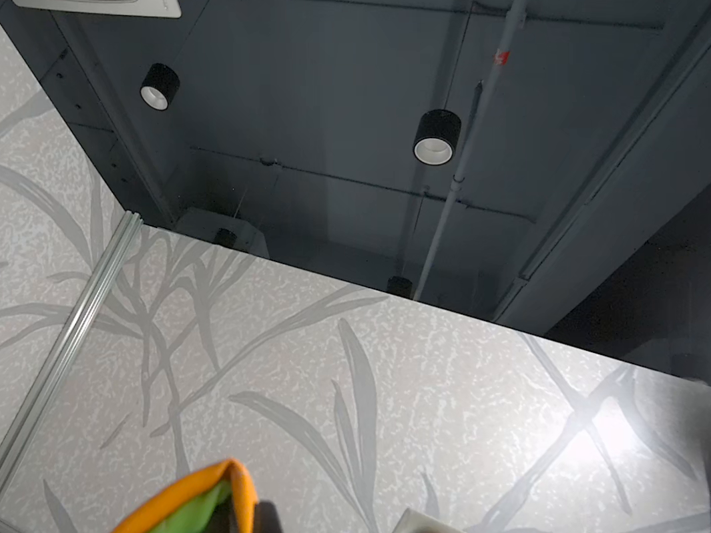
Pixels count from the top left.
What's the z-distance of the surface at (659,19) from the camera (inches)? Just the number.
96.5
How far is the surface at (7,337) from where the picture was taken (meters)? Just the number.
0.624
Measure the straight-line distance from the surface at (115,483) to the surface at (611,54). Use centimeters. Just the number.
285.9
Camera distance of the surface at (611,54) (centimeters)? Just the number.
262.4
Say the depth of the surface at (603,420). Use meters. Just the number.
0.776
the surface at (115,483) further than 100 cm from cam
no
